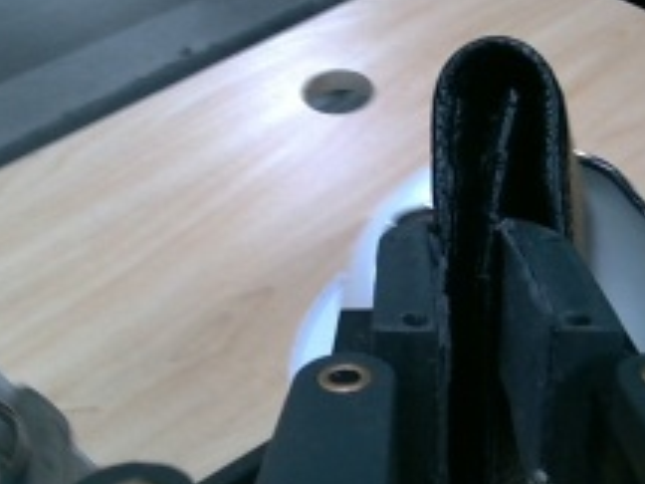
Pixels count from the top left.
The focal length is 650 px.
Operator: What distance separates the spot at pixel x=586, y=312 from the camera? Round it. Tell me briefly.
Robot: That's 7 cm.
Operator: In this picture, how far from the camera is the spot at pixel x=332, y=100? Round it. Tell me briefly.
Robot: 44 cm from the camera.
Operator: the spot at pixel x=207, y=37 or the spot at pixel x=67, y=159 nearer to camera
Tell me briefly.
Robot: The closer one is the spot at pixel x=67, y=159.
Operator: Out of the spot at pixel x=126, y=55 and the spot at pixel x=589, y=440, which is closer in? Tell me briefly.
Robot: The nearer one is the spot at pixel x=589, y=440.
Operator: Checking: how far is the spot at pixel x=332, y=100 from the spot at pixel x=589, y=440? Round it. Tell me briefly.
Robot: About 39 cm, straight-line.
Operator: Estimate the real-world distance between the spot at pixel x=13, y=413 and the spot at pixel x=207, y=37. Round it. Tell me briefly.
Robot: 149 cm
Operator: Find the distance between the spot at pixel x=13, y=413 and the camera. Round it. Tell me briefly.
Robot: 11 cm.
